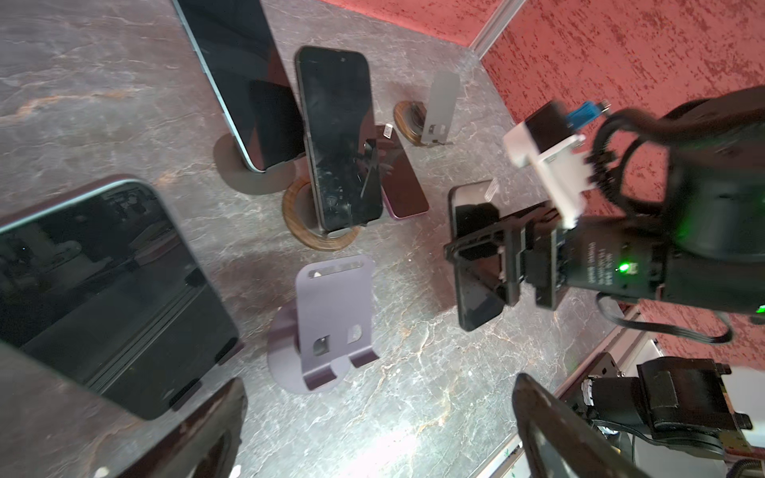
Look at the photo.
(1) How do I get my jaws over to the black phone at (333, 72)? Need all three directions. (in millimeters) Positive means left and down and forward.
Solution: (+37, -102, +206)
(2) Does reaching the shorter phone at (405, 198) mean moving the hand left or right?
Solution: right
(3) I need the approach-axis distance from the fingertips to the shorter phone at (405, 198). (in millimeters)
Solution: 306
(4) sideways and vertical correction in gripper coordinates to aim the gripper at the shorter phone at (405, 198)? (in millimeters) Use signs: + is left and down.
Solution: (-41, +38)
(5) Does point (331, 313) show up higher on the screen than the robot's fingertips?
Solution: yes
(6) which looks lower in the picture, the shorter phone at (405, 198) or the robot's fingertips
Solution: the robot's fingertips
